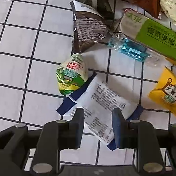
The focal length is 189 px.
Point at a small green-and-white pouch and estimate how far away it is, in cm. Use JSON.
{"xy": [72, 75], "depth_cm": 20.5}
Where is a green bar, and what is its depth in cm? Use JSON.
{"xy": [160, 37], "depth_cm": 24.2}
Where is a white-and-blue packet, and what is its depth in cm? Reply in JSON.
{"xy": [100, 101], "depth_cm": 21.1}
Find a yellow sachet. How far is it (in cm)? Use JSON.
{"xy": [170, 92], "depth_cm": 22.4}
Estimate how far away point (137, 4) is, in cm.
25.6
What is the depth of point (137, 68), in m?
0.244
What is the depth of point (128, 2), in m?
0.268
